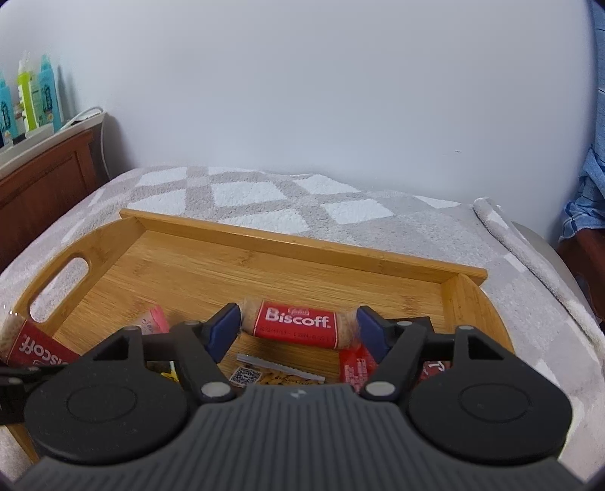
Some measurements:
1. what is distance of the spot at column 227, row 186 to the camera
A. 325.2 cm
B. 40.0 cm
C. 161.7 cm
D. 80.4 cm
B
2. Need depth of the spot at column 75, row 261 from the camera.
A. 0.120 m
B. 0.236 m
B
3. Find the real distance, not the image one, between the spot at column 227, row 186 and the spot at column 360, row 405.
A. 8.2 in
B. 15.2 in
B
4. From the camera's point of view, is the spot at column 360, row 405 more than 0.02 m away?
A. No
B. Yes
B
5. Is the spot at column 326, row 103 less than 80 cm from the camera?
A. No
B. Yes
B
